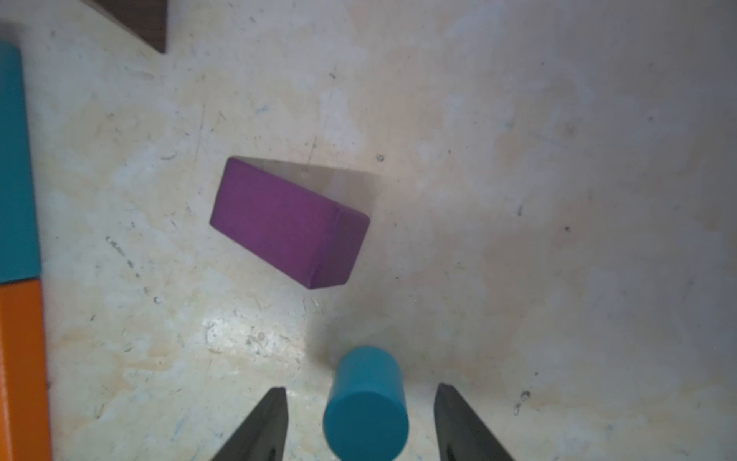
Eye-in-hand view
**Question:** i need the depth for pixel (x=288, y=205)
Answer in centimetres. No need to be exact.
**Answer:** 9 centimetres.

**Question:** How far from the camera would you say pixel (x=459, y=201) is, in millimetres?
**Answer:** 106 millimetres.

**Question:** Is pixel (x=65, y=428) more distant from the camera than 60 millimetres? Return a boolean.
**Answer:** True

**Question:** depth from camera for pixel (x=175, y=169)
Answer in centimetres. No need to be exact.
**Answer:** 11 centimetres.

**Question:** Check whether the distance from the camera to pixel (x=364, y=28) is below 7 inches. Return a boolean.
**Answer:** True

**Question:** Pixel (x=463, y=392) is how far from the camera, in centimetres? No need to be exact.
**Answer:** 11 centimetres.

